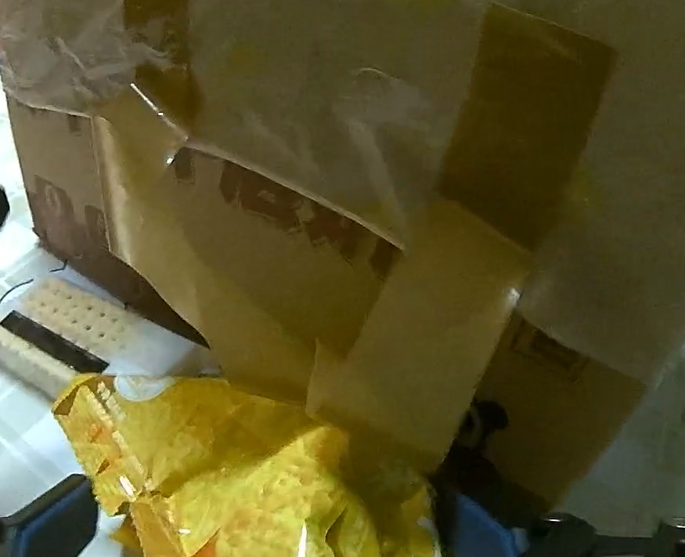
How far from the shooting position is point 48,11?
18.6 centimetres

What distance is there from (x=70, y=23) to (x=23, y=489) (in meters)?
0.176

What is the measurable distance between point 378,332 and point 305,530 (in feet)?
0.152

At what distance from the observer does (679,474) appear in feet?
0.756

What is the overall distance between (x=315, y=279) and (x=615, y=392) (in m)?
0.096

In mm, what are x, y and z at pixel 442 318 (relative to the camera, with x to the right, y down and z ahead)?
(23, 9, 130)

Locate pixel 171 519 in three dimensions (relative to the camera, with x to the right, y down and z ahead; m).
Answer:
(-0.036, 0.052, 0.115)

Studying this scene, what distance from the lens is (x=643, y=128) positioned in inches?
4.23

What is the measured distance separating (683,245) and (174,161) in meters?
0.157

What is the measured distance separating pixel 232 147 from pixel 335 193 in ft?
0.122

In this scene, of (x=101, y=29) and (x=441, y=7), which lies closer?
(x=441, y=7)

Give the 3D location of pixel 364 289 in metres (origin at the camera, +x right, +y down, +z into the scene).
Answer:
(0.006, 0.003, 0.173)

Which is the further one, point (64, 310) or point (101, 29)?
point (64, 310)

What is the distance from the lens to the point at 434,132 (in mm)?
135

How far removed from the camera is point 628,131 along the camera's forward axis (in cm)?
11.0

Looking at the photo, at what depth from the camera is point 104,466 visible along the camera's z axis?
0.126 metres

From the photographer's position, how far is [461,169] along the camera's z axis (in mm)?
136

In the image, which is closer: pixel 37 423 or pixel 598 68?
pixel 598 68

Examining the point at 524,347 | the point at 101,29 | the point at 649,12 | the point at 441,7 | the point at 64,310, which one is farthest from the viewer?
the point at 64,310

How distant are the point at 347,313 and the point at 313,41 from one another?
0.273ft

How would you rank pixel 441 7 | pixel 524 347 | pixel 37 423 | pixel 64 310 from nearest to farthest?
pixel 441 7
pixel 524 347
pixel 37 423
pixel 64 310

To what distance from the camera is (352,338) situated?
18.7cm

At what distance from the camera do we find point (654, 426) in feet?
0.825
